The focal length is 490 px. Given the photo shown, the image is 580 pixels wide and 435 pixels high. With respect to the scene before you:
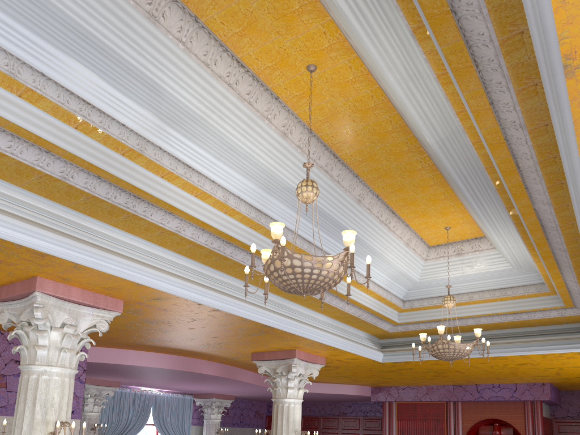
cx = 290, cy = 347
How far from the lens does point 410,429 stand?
48.1ft

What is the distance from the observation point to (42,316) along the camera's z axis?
16.7 ft

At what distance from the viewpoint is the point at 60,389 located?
535 centimetres

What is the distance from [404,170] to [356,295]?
2.39 metres

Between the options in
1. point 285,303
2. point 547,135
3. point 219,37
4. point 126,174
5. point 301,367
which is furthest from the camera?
point 301,367

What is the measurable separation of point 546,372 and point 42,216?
33.5 ft

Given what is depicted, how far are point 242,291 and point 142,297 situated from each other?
149 cm

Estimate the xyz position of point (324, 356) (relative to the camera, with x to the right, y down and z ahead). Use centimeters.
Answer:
(67, 17, 953)

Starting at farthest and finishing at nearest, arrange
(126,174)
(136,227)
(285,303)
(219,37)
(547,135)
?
(285,303), (136,227), (126,174), (219,37), (547,135)

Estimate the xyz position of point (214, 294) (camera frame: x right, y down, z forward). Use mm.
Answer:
(-919, -645, 5894)

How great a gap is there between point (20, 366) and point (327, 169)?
161 inches

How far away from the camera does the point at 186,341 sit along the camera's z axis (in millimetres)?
8397

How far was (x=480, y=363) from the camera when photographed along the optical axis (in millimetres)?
9757

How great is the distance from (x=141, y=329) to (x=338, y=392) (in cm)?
827

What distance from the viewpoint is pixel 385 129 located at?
5127 millimetres

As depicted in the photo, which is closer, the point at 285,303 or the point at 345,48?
the point at 345,48

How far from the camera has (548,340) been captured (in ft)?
27.4

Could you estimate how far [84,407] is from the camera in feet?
41.7

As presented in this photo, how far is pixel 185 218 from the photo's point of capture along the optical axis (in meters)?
5.03

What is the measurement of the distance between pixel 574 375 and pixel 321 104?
917cm

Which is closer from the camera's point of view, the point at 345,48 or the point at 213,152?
the point at 345,48

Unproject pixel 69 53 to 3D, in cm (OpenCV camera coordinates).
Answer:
(-161, -215, 354)

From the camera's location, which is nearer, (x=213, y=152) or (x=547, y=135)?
(x=547, y=135)
